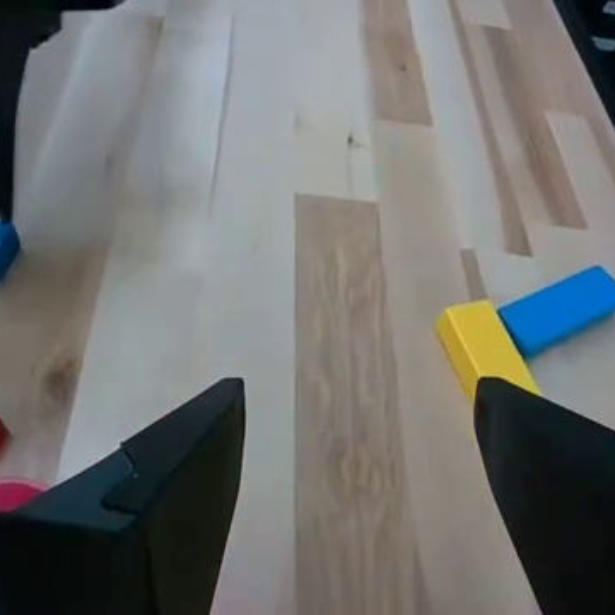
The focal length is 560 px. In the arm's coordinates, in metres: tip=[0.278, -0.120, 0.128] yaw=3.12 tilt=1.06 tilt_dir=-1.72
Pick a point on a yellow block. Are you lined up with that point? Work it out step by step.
Yellow block: at (487, 342)
Going straight down, the gripper lands at: (269, 567)
Offset right in the picture ≈ 0.090 m
Offset up in the picture ≈ 0.092 m
Picture right, in the arm's axes = (cos(yaw), sin(yaw)) = (cos(3.12), sin(3.12)) = (-1.000, 0.022)
Picture up, in the arm's axes = (-sin(yaw), cos(yaw)) = (-0.022, -1.000)
Move = offset right × picture right + offset up × picture up = 0.090 × (-1.000, 0.022) + 0.092 × (-0.022, -1.000) = (-0.092, -0.090) m
Goal = tip + move = (0.278, -0.120) + (-0.092, -0.090) = (0.186, -0.210) m
Length of the move = √((-0.092)² + (-0.090)²) = 0.129 m
Lined up (within 0.02 m)? 0.129 ≥ 0.02, so no
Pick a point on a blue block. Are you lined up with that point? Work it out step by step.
Blue block: at (561, 311)
Going straight down, the gripper lands at: (269, 567)
Offset right in the picture ≈ 0.133 m
Offset up in the picture ≈ 0.115 m
Picture right, in the arm's axes = (cos(yaw), sin(yaw)) = (cos(3.12), sin(3.12)) = (-1.000, 0.022)
Picture up, in the arm's axes = (-sin(yaw), cos(yaw)) = (-0.022, -1.000)
Move = offset right × picture right + offset up × picture up = 0.133 × (-1.000, 0.022) + 0.115 × (-0.022, -1.000) = (-0.136, -0.112) m
Goal = tip + move = (0.278, -0.120) + (-0.136, -0.112) = (0.142, -0.232) m
Length of the move = √((-0.136)² + (-0.112)²) = 0.176 m
Lined up (within 0.02 m)? 0.176 ≥ 0.02, so no
